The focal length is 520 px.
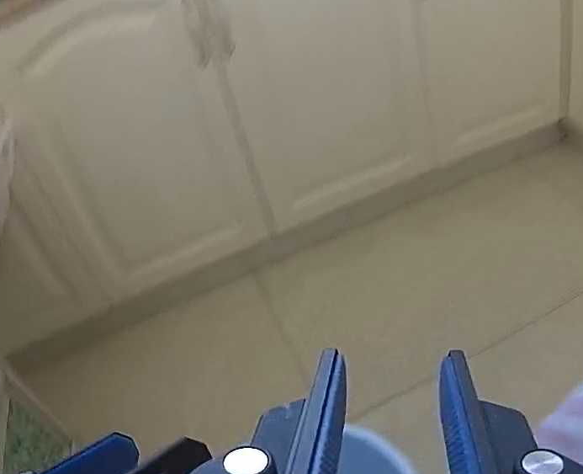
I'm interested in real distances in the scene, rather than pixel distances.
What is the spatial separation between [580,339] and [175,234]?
0.875m

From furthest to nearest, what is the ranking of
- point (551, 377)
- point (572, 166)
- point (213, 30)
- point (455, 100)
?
point (572, 166)
point (455, 100)
point (213, 30)
point (551, 377)

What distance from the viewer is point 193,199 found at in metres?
1.107

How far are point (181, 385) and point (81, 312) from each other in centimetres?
31.3

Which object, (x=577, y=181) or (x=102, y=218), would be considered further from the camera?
(x=577, y=181)

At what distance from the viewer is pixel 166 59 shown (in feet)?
3.024

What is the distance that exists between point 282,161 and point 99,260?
0.463 meters

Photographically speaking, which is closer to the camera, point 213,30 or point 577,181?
point 213,30

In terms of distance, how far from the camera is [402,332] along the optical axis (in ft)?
3.340

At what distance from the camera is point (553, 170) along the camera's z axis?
1278 millimetres

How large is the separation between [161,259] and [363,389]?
535mm

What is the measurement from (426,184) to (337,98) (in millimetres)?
367

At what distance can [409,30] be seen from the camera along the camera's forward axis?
1029mm

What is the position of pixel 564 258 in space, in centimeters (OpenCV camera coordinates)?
(60.1, 4.9, 103.9)

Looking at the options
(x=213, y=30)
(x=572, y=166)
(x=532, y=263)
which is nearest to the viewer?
(x=213, y=30)

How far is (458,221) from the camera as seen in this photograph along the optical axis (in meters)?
1.226

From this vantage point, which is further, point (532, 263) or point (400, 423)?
point (532, 263)

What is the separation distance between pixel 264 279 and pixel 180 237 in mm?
232

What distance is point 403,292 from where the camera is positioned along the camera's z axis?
110.2cm

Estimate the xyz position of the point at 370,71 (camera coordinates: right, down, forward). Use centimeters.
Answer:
(16.1, -35.2, 106.2)

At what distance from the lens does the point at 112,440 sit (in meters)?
0.191

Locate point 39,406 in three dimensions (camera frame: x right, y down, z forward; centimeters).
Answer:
(-45.1, 28.6, 80.1)

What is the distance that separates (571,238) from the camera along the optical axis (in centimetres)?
107.5
